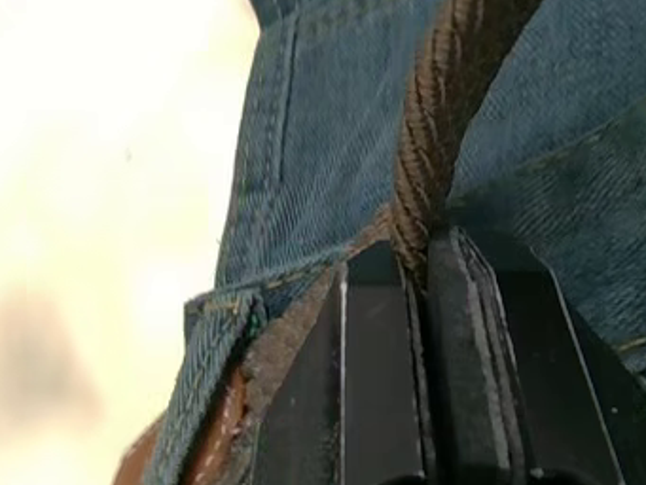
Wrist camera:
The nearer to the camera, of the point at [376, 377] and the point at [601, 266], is the point at [376, 377].
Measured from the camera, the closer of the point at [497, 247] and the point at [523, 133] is the point at [497, 247].
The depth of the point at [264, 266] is 0.161 meters.
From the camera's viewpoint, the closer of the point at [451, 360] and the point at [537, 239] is the point at [451, 360].
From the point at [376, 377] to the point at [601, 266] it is 0.045 meters.
